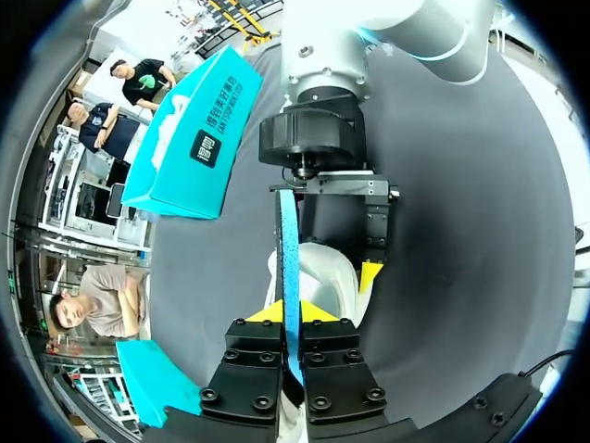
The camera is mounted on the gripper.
From the camera, how far is the blue insole @ (289,250)? Reply in plain English. Answer: Maybe 8.1 cm.
depth from camera for point (364,89)
Reply in plain English. Answer: About 15.1 cm.
Checking: how far is point (365,312) from my camera right now? Reply in plain English. Answer: Close to 19.6 cm.
At what distance from the camera does point (412,357) appear? Reply in plain English. Answer: 15.4 cm, roughly.
what depth is point (357,142) at
Reply in plain English. Answer: The camera is 13.6 cm from point (357,142).
depth from camera for point (211,283)
Reply in plain English. Answer: 31.8 cm or so.
Compute the depth of point (375,75) in camera coordinates. Reply in plain English. Answer: Looks like 25.4 cm.
